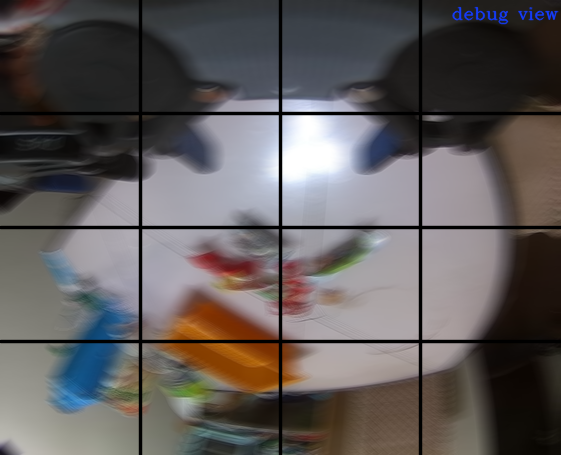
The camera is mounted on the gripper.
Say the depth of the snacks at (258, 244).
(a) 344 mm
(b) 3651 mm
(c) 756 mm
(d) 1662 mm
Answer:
(a)
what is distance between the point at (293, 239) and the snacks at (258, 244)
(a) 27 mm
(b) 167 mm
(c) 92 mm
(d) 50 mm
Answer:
(d)
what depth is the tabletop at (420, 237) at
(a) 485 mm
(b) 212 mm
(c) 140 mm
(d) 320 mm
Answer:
(d)
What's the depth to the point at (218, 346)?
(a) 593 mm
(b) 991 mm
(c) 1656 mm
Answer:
(a)
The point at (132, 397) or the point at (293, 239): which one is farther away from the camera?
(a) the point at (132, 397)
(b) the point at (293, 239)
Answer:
(a)
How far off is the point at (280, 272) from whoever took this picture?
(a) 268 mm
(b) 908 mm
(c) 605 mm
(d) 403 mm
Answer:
(d)
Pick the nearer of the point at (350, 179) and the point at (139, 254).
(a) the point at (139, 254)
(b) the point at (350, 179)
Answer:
(b)
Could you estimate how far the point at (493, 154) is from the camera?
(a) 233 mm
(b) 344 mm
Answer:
(a)
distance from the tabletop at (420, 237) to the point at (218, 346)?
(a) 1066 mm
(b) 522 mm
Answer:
(b)
